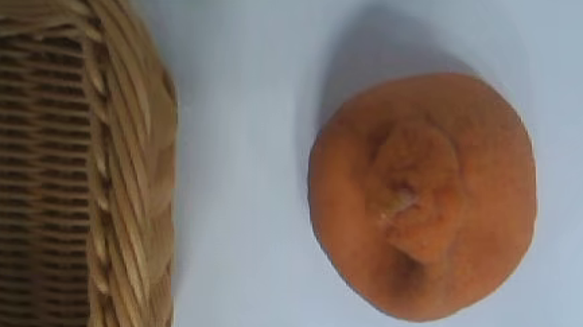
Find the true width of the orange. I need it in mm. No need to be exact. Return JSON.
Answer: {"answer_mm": 77}
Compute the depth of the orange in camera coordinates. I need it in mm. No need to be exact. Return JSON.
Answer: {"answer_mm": 192}
